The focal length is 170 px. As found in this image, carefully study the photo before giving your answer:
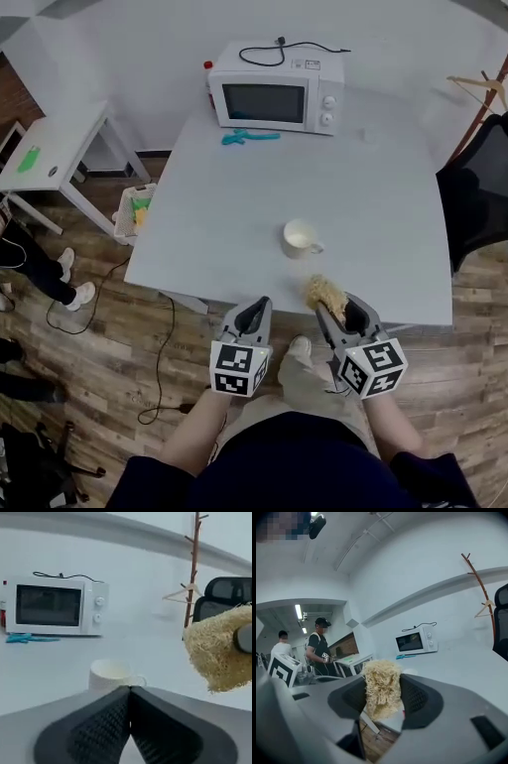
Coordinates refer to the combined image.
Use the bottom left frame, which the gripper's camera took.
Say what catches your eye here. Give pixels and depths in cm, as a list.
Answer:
- cup [116,675]: 31.3 cm

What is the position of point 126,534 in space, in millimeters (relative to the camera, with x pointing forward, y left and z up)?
(1073, 1, 752)

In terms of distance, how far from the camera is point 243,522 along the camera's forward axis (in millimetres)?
1301

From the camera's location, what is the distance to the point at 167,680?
18.31 inches

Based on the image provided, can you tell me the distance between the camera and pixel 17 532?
829 millimetres

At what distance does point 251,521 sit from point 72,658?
2.25 meters

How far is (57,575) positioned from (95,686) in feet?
3.12

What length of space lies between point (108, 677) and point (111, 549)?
41.53 inches

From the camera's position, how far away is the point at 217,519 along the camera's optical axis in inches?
46.08

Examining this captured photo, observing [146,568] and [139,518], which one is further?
[146,568]

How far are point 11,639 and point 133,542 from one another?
3.376 feet

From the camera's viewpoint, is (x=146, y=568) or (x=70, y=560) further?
(x=146, y=568)

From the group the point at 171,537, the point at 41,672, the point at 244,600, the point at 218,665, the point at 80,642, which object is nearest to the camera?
the point at 218,665

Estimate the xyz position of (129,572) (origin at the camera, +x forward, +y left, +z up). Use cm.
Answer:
(117.4, -2.5, 48.4)

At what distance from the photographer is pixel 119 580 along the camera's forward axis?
3.826ft

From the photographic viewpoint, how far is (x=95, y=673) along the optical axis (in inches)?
11.76

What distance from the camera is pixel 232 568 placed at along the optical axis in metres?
1.54

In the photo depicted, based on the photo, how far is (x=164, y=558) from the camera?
123.7 centimetres
